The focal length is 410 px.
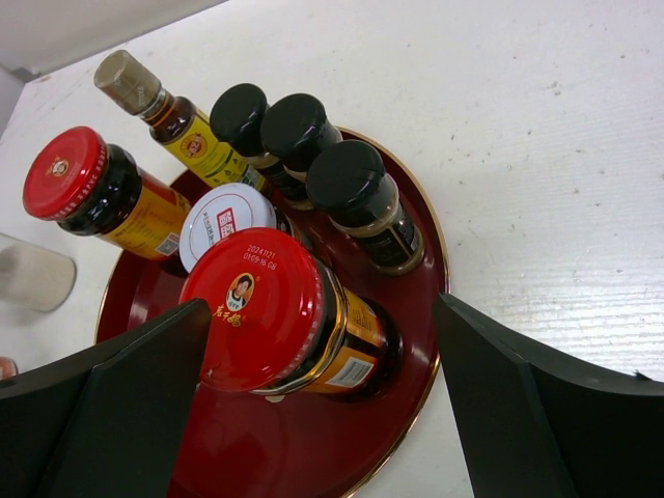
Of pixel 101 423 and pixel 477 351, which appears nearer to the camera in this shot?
pixel 101 423

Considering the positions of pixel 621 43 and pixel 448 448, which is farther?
pixel 621 43

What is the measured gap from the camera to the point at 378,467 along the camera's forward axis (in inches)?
8.71

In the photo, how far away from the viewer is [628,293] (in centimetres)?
22.6

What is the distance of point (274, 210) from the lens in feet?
0.772

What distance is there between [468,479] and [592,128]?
23.4cm

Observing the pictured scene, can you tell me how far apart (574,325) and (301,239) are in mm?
168

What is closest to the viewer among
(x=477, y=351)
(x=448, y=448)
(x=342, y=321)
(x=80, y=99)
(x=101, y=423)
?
(x=101, y=423)

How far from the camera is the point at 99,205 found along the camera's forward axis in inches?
9.98

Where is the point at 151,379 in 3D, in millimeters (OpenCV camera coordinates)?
(-46, 32, 104)

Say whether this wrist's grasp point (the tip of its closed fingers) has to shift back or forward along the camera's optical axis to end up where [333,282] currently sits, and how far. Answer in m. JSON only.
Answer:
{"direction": "forward", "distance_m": 0.022}

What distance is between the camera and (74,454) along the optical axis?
73mm

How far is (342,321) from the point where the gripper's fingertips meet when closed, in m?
0.025

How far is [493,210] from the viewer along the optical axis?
0.274 meters

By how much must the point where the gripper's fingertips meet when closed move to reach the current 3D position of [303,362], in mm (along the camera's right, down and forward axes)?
(-6, 22, 4)

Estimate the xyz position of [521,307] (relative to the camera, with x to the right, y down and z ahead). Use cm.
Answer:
(11.4, 3.3, 24.6)

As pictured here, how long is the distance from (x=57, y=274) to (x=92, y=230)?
7.82 inches

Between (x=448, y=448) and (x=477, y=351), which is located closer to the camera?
(x=477, y=351)

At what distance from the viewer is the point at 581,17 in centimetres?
29.9

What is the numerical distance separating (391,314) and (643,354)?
13.8cm

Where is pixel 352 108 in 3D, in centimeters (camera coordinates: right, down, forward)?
(1.6, -12.7, 35.8)

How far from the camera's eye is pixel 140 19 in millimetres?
596

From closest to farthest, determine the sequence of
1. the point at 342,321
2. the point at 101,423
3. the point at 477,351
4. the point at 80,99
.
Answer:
the point at 101,423
the point at 477,351
the point at 342,321
the point at 80,99

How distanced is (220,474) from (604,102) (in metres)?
0.365

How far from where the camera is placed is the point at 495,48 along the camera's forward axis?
0.320m

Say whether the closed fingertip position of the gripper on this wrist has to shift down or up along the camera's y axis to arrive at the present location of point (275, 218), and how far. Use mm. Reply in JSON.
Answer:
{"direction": "up", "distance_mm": 39}

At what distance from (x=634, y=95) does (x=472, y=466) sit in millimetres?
273
